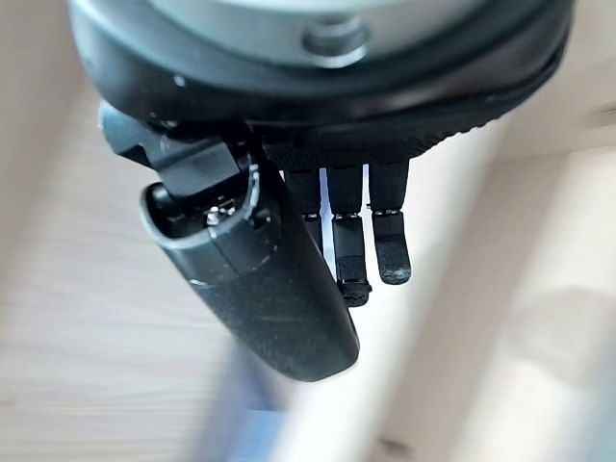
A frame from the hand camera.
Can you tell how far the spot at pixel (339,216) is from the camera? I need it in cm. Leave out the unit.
15.1
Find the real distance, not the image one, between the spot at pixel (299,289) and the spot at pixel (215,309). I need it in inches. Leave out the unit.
0.8
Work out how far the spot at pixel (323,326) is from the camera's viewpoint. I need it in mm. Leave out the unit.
79
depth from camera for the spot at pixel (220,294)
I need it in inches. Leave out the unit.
2.6
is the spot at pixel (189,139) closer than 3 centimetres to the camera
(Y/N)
N
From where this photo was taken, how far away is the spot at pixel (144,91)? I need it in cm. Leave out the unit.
4.9
